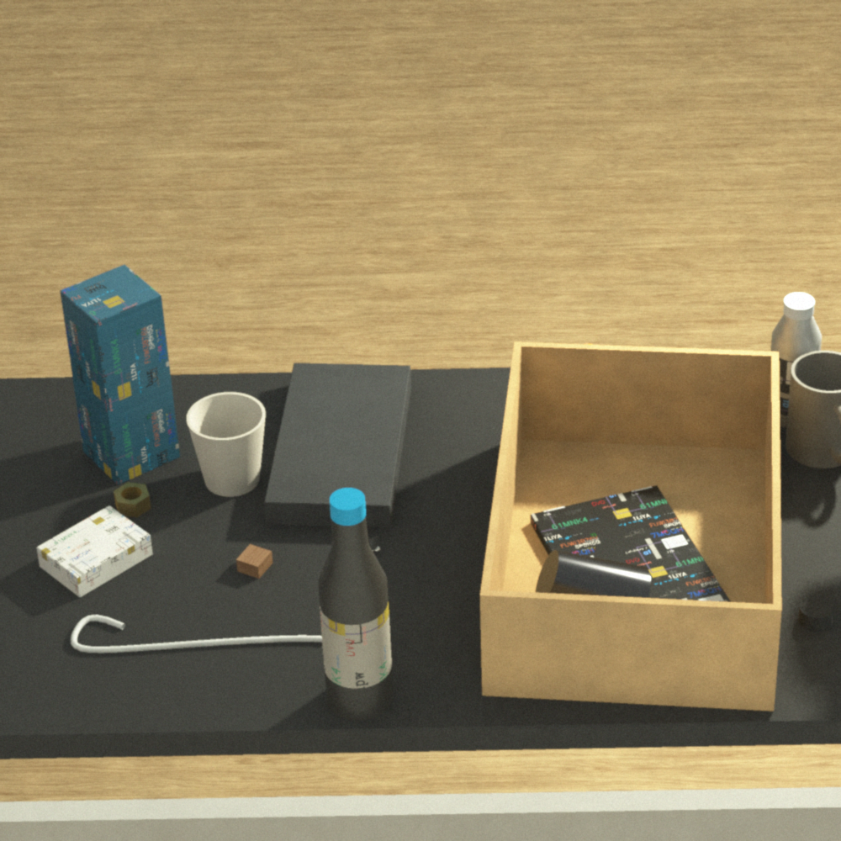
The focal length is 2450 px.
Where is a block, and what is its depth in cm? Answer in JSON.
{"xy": [254, 561], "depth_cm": 233.9}
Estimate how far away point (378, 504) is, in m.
2.380
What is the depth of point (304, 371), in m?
2.558
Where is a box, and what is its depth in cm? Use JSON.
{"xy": [94, 551], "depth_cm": 234.1}
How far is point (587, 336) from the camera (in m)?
3.809
